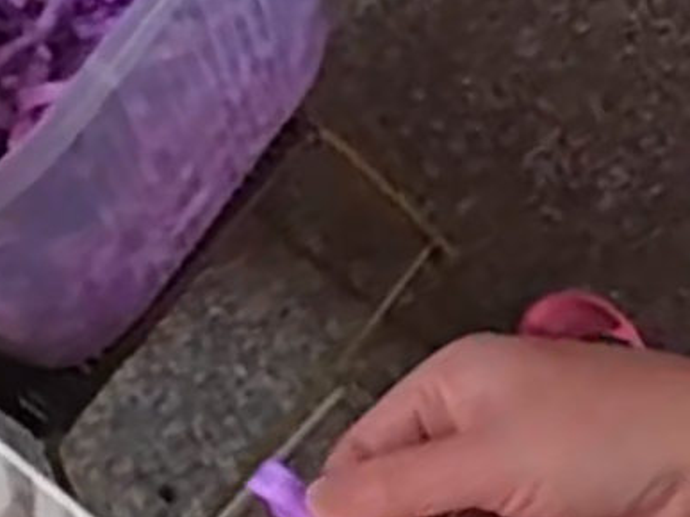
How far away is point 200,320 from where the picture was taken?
49.72 inches

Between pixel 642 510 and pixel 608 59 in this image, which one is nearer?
pixel 642 510

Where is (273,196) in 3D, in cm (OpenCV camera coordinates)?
(-6.3, -5.5, 128.5)

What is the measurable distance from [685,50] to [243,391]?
1.704ft

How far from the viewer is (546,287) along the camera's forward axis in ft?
3.951

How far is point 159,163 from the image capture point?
0.787 meters

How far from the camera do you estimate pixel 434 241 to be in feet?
3.955

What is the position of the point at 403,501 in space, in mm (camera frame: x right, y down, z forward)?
(15, 64, 369)

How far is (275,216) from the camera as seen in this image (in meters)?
1.284

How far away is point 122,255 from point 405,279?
1.549 feet

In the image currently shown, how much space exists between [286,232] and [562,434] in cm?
93.1

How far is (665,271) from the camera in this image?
121.0cm

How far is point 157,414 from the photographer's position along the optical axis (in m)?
1.215

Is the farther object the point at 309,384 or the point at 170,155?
the point at 309,384

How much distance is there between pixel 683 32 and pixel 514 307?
0.339 meters

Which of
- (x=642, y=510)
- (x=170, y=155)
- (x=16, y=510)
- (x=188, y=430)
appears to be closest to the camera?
(x=642, y=510)

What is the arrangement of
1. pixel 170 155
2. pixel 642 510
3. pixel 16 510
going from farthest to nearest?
pixel 170 155 > pixel 16 510 > pixel 642 510

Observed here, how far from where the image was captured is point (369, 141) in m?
1.309

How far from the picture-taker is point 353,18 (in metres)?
1.380

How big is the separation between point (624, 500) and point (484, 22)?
1034 millimetres

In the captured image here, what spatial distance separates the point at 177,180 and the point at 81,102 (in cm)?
15.3

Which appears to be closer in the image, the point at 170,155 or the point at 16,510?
the point at 16,510

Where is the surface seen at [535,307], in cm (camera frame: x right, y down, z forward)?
(15.5, 4.0, 114.1)
